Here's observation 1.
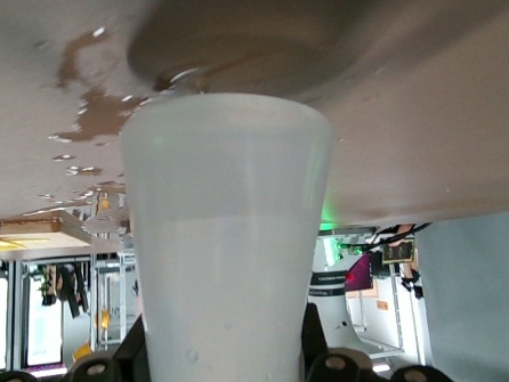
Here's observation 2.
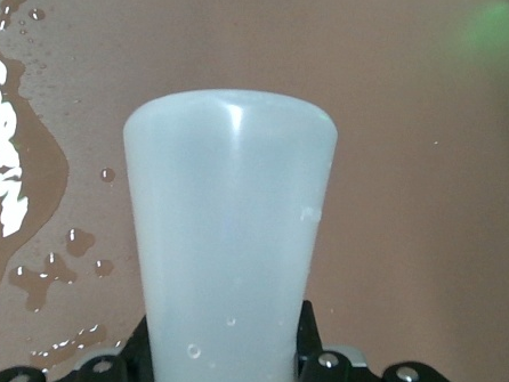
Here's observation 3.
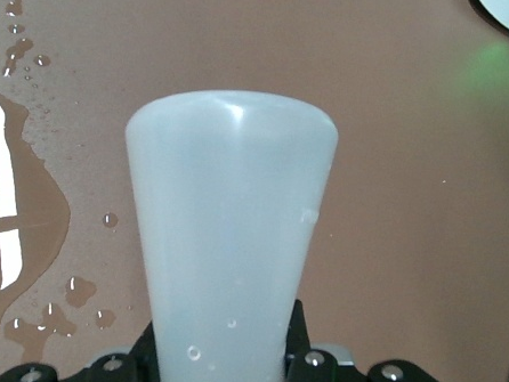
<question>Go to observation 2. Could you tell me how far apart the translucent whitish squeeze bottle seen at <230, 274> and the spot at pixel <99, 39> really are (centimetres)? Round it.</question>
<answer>Roughly 28 centimeters in a straight line.</answer>
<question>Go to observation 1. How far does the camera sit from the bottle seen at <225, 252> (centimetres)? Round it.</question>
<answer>I'd say 12 centimeters.</answer>
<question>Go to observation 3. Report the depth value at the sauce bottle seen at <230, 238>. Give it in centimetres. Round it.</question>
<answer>Estimated at 12 centimeters.</answer>
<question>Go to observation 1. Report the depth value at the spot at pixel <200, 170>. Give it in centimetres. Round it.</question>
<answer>That's 12 centimeters.</answer>
